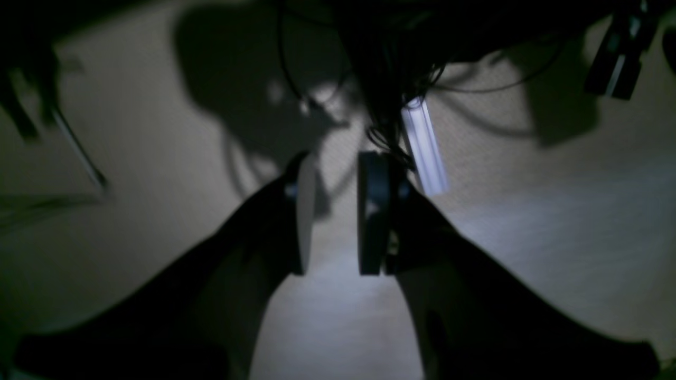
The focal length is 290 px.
Operator: At what distance from the camera does the surface at (157, 101) appear? Roughly is fine.
Robot: 31cm
Operator: Distance of the surface at (152, 92) from the lens? Roughly is fine.
Robot: 30cm
Operator: How far is the surface at (162, 114) from where the picture was taken? Roughly is fine.
Robot: 31cm
Operator: Now find how far the surface at (162, 114) is from the surface at (152, 92). Roughly is fine.
Robot: 2cm
